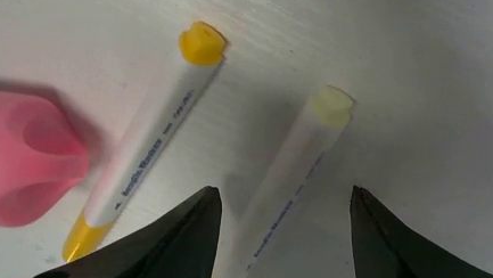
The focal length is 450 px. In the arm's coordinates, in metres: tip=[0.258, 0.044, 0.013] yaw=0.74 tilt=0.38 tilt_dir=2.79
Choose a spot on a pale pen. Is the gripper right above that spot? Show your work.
Pale pen: pixel (279, 187)
Spot straight below the gripper: (287, 189)
Error right in the image ≈ -0.002 m
Error up in the image ≈ 0.001 m
Image right, in the arm's axes = (cos(yaw), sin(yaw)) = (cos(0.74), sin(0.74)) = (0.738, 0.674)
Image up, in the arm's axes = (-sin(yaw), cos(yaw)) = (-0.674, 0.738)
Move = error right * image right + error up * image up = -0.002 * (0.738, 0.674) + 0.001 * (-0.674, 0.738) = (-0.002, -0.001) m
Target = tip + move = (0.258, 0.044) + (-0.002, -0.001) = (0.256, 0.043) m
Distance to move = sqrt((-0.002)^2 + (-0.001)^2) = 0.002 m
Lined up (within 0.02 m)? 0.002 < 0.02, so yes
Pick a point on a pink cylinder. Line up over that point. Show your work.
Pink cylinder: pixel (1, 157)
Spot straight below the gripper: (287, 189)
Error right in the image ≈ -0.073 m
Error up in the image ≈ 0.025 m
Image right, in the arm's axes = (cos(yaw), sin(yaw)) = (cos(0.74), sin(0.74)) = (0.738, 0.674)
Image up, in the arm's axes = (-sin(yaw), cos(yaw)) = (-0.674, 0.738)
Move = error right * image right + error up * image up = -0.073 * (0.738, 0.674) + 0.025 * (-0.674, 0.738) = (-0.071, -0.031) m
Target = tip + move = (0.258, 0.044) + (-0.071, -0.031) = (0.187, 0.013) m
Distance to move = sqrt((-0.071)^2 + (-0.031)^2) = 0.077 m
Lined up to begin with (within 0.02 m)? 0.077 >= 0.02, so no
